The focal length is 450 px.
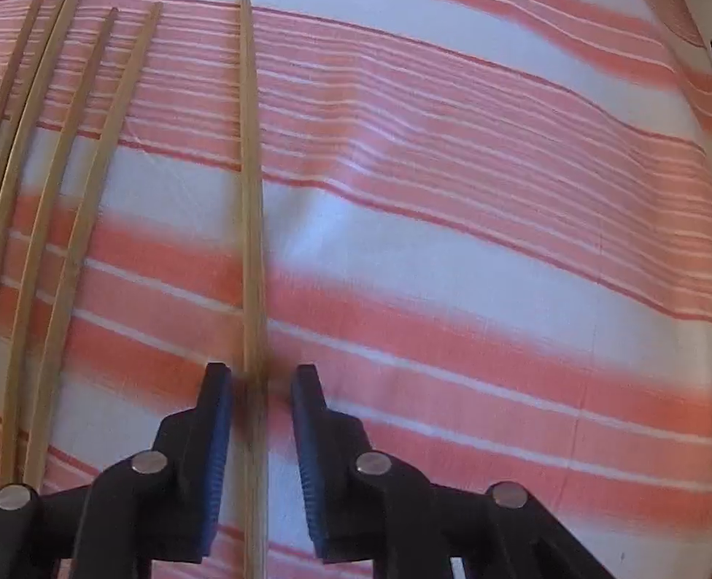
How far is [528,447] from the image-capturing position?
13.0cm

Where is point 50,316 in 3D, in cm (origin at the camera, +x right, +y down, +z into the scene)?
(-9.8, 1.1, 12.1)

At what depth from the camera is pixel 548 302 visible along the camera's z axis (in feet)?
0.469

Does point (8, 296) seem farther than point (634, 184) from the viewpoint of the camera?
No

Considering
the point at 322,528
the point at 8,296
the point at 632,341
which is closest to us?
the point at 322,528

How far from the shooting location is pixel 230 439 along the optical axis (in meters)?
0.120

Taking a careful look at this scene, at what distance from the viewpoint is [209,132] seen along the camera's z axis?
145 mm

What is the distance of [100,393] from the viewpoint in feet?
0.387

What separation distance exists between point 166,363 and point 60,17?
17.3 centimetres

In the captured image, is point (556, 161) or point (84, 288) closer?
point (84, 288)

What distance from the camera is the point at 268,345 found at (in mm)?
129

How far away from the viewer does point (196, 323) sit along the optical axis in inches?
5.05

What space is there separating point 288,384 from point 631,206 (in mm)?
149

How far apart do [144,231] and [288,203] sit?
4.8cm

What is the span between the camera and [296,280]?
0.135 m

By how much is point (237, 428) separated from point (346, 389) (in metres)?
0.033

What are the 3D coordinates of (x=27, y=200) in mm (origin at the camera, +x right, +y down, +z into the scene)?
(-119, -32, 129)

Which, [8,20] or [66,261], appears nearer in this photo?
[66,261]

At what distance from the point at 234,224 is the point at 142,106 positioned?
0.207 ft

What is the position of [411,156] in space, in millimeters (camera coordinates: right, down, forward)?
(21, -45, 151)

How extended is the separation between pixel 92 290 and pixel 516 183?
0.151 metres

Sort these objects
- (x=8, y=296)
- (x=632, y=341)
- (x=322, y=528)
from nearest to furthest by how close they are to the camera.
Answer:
(x=322, y=528) → (x=8, y=296) → (x=632, y=341)

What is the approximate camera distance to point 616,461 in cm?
13.1
